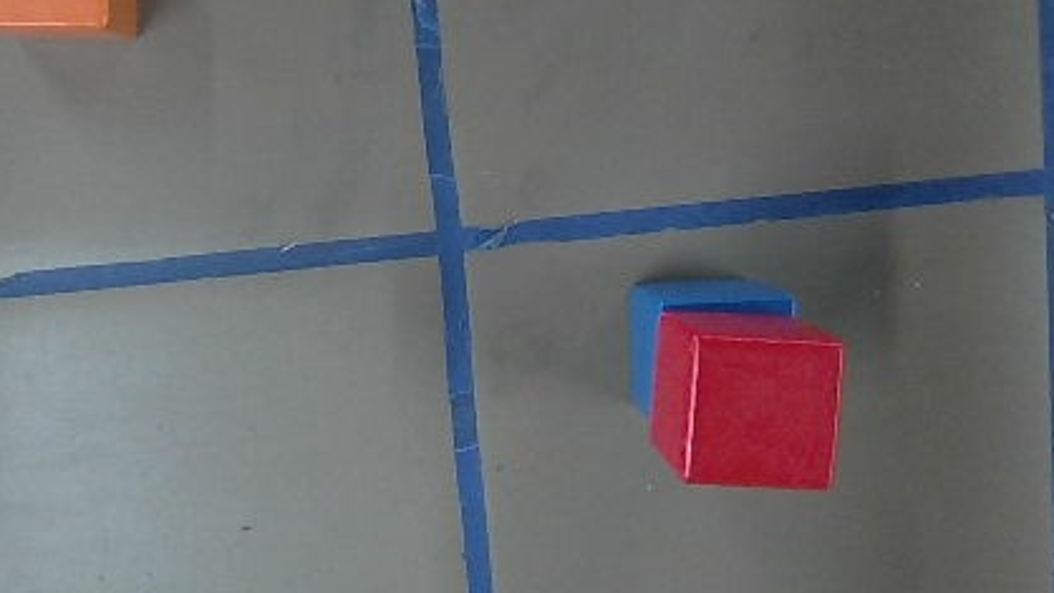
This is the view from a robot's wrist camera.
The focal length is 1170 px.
The width of the red block is 5.9 centimetres.
The estimated depth of the red block from the camera is 36.8 centimetres.
